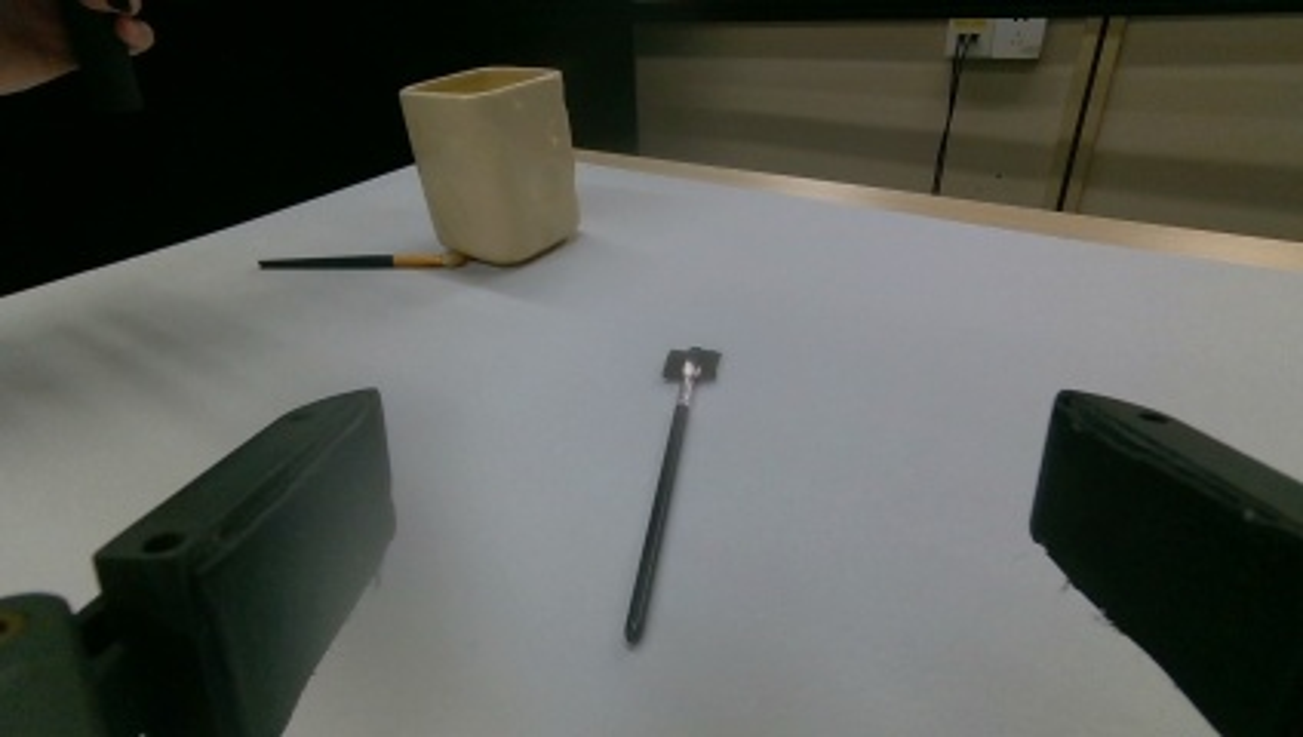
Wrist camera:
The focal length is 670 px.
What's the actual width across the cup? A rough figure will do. Around 10 cm
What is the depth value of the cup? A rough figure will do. Around 39 cm
